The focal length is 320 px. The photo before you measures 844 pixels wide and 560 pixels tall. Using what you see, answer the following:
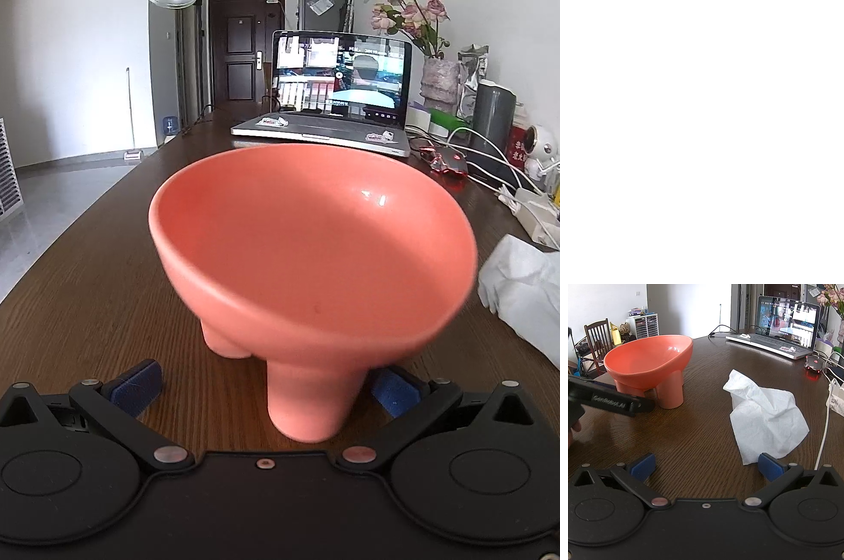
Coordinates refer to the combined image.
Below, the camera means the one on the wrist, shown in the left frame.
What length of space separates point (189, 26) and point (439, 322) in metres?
4.570

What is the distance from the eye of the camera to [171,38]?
2759mm

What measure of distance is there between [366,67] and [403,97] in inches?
4.27

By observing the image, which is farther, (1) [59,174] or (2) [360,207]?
(1) [59,174]

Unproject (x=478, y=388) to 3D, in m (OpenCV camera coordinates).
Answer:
(0.110, 0.059, 0.146)

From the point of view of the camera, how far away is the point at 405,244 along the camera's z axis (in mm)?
151

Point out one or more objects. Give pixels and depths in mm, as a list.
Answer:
- bowl (314, 259): 158 mm
- dark wooden table (85, 301): 192 mm
- open laptop (331, 112): 679 mm

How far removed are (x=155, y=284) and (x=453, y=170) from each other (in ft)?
1.458

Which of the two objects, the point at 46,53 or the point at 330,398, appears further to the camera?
the point at 46,53

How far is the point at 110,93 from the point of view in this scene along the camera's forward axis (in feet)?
8.370

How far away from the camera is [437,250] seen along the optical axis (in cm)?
13.6

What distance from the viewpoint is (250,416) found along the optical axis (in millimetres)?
137

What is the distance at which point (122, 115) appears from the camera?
8.885 ft

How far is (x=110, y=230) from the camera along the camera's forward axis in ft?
0.888

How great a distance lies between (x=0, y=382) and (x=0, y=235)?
263.0 cm

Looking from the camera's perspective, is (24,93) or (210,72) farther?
(210,72)

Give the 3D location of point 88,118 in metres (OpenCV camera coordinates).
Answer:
(-2.001, -1.715, 2.645)

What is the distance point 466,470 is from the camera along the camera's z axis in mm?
49
